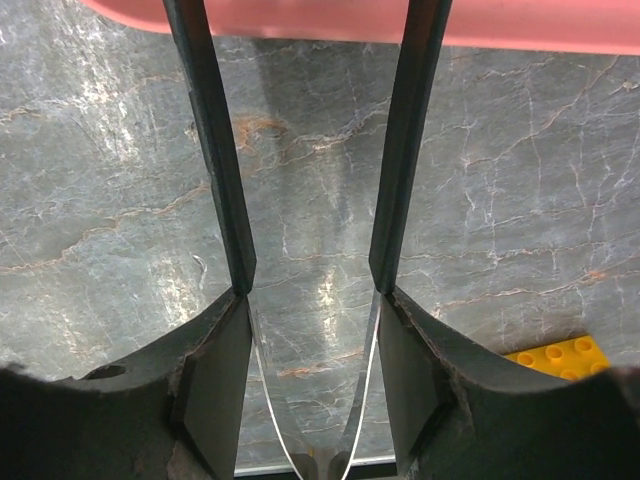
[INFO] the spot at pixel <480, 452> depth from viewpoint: 5.9 cm
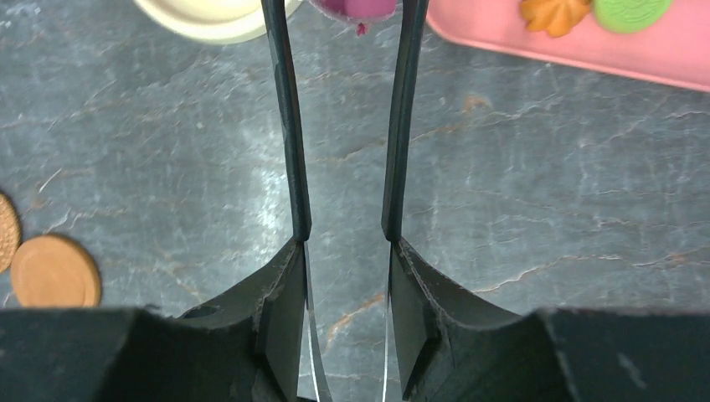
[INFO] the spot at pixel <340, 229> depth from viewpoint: 28.7 cm
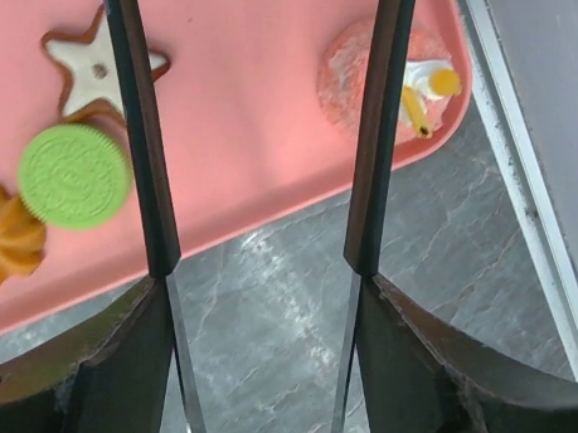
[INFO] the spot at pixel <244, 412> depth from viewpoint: 27.3 cm
